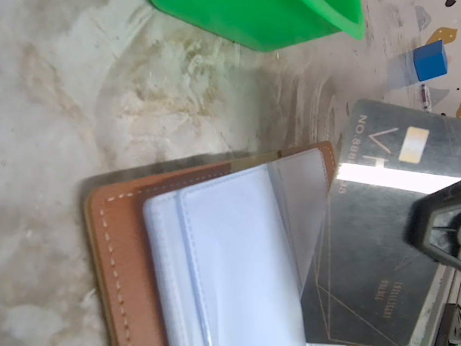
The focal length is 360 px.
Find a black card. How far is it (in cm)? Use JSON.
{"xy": [408, 152], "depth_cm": 12.6}
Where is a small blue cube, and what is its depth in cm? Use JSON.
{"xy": [430, 56], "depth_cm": 44.6}
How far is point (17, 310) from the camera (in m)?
0.076
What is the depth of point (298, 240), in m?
0.145
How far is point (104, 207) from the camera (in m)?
0.089
